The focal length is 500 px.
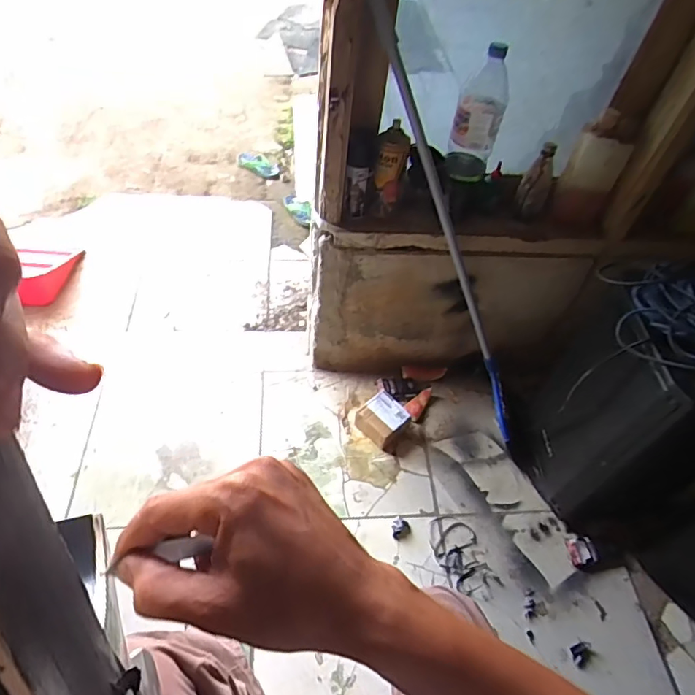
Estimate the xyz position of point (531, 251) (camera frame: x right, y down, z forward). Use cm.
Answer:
(40.6, -21.1, 110.0)

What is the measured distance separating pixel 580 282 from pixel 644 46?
1.476 ft

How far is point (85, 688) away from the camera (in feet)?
0.56

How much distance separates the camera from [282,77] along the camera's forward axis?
2.51 m

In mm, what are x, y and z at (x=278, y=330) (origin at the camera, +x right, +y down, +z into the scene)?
(-201, -50, 1456)

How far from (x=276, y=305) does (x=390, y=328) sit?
43.7cm

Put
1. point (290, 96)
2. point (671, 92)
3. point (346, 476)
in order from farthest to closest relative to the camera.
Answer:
point (290, 96), point (346, 476), point (671, 92)

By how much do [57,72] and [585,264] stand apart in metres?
2.40

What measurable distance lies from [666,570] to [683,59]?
99.2 centimetres

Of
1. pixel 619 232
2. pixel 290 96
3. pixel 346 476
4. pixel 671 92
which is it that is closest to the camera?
pixel 671 92

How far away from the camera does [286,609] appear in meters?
0.23

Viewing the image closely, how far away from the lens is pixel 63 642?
160 mm

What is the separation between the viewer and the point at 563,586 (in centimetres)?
103.1

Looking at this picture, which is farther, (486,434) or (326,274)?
(486,434)

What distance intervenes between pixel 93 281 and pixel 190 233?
1.160 feet

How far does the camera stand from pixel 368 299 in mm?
1162

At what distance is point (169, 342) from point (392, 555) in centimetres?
80.2

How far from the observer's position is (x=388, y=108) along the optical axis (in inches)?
36.75

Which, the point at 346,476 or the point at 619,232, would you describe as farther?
the point at 346,476

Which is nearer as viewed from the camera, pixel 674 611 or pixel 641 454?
pixel 641 454

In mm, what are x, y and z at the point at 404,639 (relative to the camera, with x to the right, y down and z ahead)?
(27, 139, 238)

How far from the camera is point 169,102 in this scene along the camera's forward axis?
87.24 inches

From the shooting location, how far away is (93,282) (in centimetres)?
151.0
